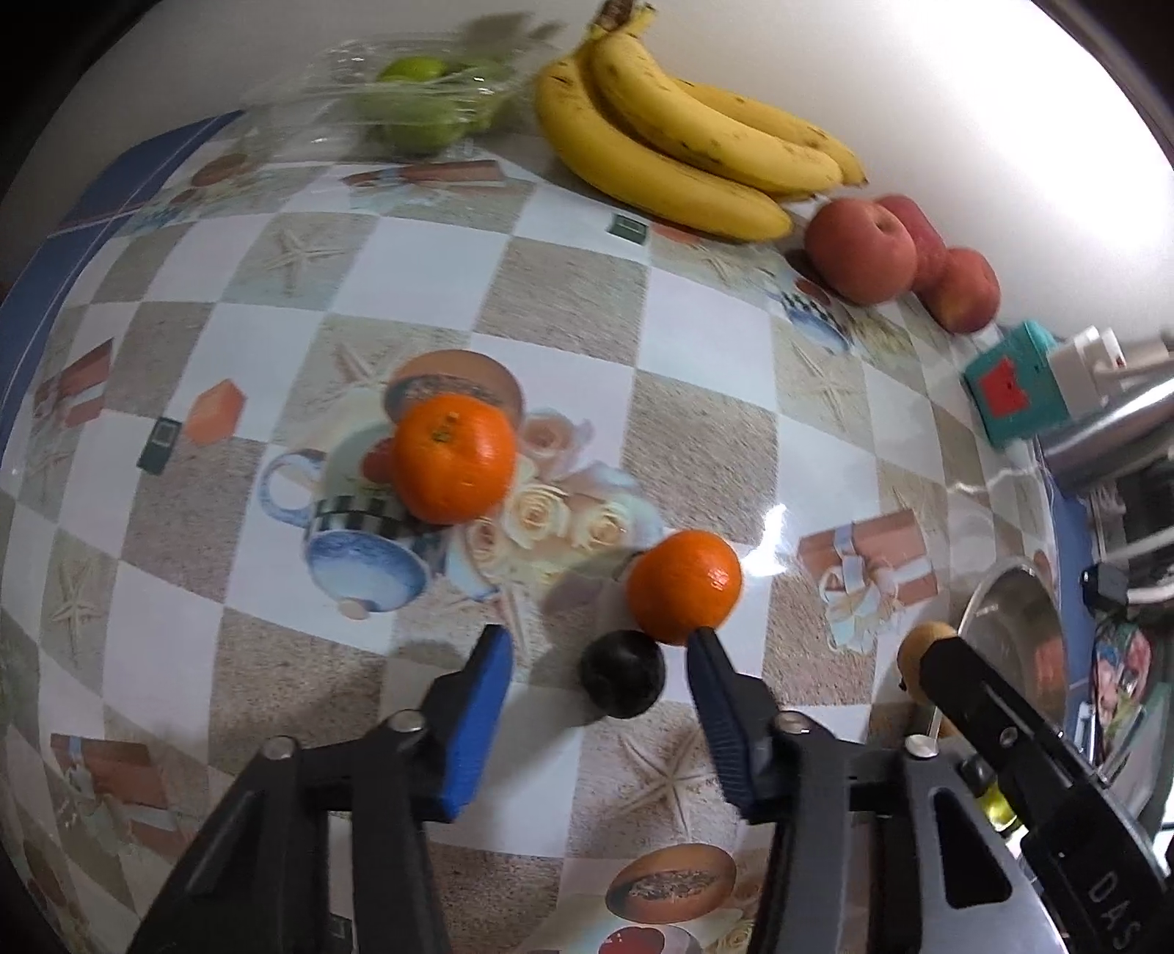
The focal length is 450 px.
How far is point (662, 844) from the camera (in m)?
0.130
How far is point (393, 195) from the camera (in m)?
0.172
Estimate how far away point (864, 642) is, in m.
0.170
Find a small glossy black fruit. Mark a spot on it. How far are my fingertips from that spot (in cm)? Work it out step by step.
Where the fingertips would meet: at (593, 633), depth ≈ 13.1 cm
Small glossy black fruit: at (622, 672), depth ≈ 12.5 cm
Forward = object depth − fingertip depth = 12.5 − 13.1 = -0.6 cm
Right of the fingertips ≈ 0.8 cm
Down from the fingertips ≈ 1.1 cm
Straight-line distance = √(forward² + right² + down²) = √((-0.6)² + 0.8² + 1.1²) = 1.5 cm
